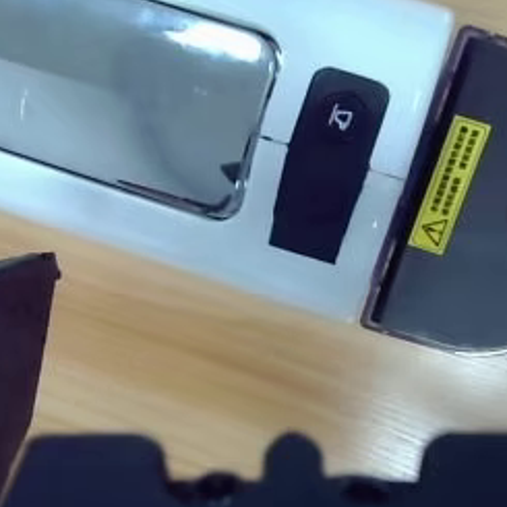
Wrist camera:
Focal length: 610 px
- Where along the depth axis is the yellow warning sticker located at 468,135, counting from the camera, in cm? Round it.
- ~20 cm
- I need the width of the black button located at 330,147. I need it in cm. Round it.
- ~2 cm
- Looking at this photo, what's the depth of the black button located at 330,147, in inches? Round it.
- ~6 in
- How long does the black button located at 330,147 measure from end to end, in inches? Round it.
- ~2 in
